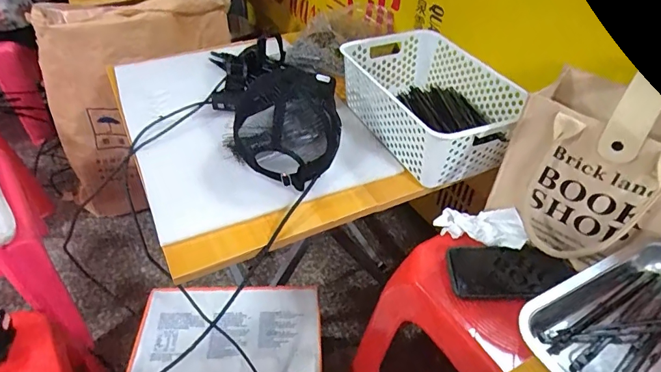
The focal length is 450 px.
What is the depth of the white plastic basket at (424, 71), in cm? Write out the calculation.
Edges: (345, 100), (526, 100)
Real size: about 31.1 cm
Apparent size = 526 - 345 = 181 px
Depth = focal length * real size / apparent size = 450 * 31.1 / 181 = 77.3 cm
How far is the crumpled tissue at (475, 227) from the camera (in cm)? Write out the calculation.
Edges: (432, 221), (524, 229)
Real size: about 13.5 cm
Apparent size = sqrt((524 - 432)^2 + (229 - 221)^2) = 92 px
Depth = focal length * real size / apparent size = 450 * 13.5 / 92 = 66.0 cm
